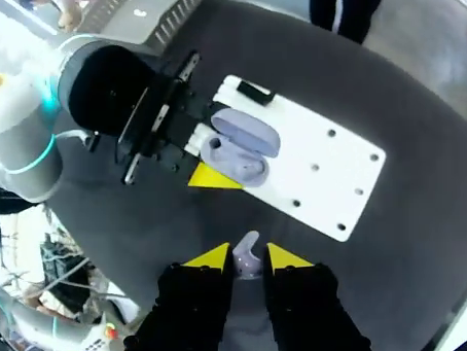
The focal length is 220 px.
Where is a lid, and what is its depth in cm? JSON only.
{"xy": [246, 131], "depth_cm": 13.1}
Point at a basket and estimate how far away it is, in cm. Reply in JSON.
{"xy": [141, 12], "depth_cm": 40.6}
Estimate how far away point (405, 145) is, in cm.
30.8
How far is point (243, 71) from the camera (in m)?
0.35
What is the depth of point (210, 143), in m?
0.15
